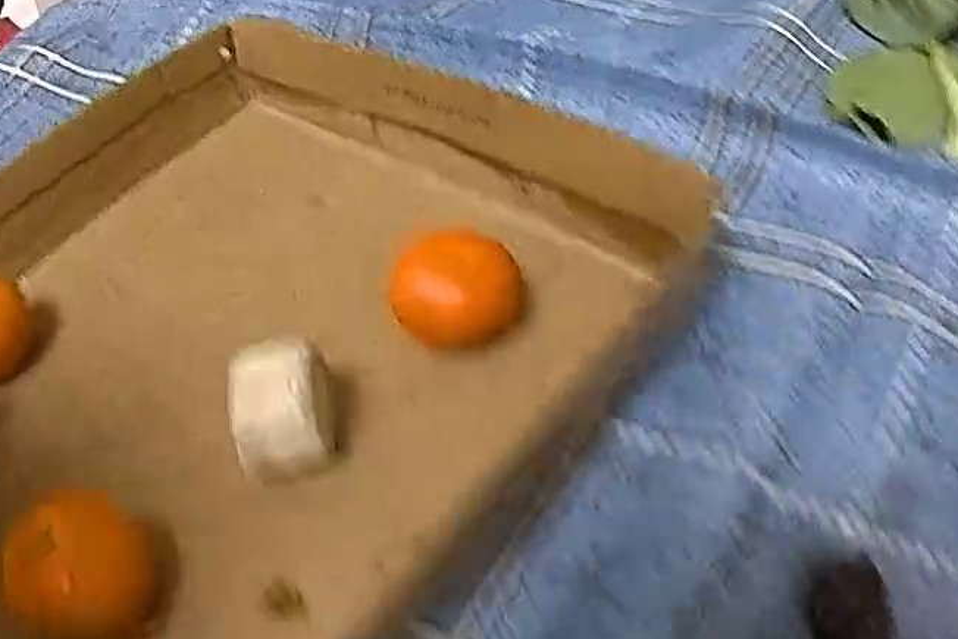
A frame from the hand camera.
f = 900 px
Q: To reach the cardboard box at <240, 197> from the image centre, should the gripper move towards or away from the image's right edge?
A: Away from
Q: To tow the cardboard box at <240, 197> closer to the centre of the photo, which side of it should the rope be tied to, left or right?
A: Right
